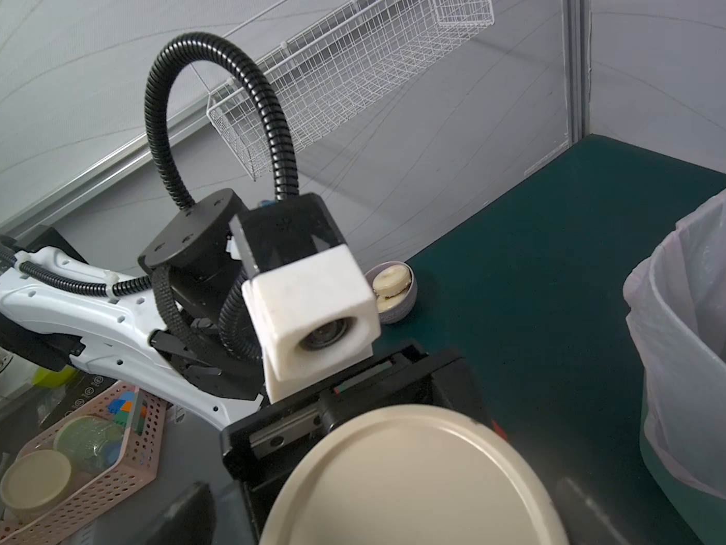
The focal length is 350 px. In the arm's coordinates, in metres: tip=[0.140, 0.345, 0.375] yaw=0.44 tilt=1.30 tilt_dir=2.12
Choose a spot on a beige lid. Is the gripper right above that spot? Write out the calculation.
Beige lid: pixel (413, 528)
Going straight down, the gripper lands at: (386, 507)
Error right in the picture ≈ 0.005 m
Error up in the picture ≈ -0.005 m
Picture right, in the arm's axes = (cos(yaw), sin(yaw)) = (cos(0.44), sin(0.44)) = (0.905, 0.426)
Picture up, in the arm's axes = (-sin(yaw), cos(yaw)) = (-0.426, 0.905)
Move = error right × picture right + error up × picture up = 0.005 × (0.905, 0.426) + (-0.005) × (-0.426, 0.905) = (0.007, -0.002) m
Goal = tip + move = (0.140, 0.345) + (0.007, -0.002) = (0.147, 0.343) m
Distance to move = √(0.007² + (-0.002)²) = 0.007 m
Lined up (within 0.02 m)? 0.007 < 0.02, so yes
